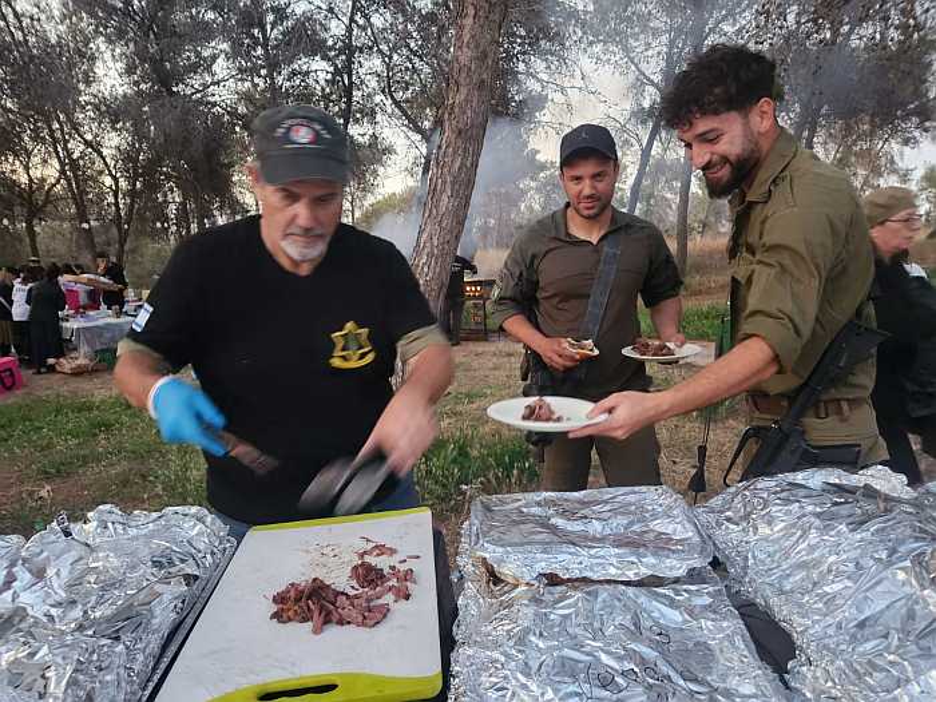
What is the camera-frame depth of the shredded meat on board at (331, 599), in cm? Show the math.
Edges: (277, 622), (396, 550)
True span parallel to the image plane ~ 29.9 cm
Apparent span = sqrt((396 - 277)**2 + (622 - 550)**2) = 139 px
Focal length ~ 590 px
Depth = focal length * true span / apparent span = 590 * 29.9 / 139 = 126.9 cm
